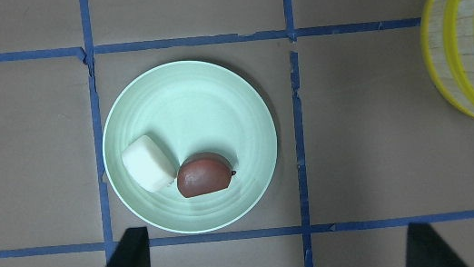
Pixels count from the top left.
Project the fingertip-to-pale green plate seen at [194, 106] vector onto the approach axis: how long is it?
13.6 inches
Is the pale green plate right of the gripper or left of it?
left
